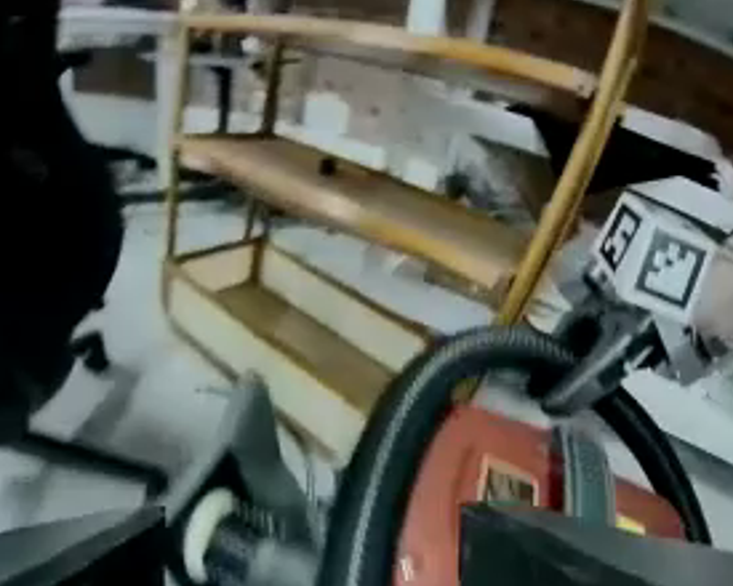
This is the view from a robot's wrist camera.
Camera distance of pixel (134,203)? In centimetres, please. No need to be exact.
About 136 centimetres

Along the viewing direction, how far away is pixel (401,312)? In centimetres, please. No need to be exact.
About 96 centimetres

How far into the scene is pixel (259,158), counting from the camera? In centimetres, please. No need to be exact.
About 72 centimetres

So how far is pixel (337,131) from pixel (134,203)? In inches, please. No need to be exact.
About 33 inches

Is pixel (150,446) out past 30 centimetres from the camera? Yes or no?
Yes

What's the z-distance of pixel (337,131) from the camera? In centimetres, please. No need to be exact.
About 152 centimetres

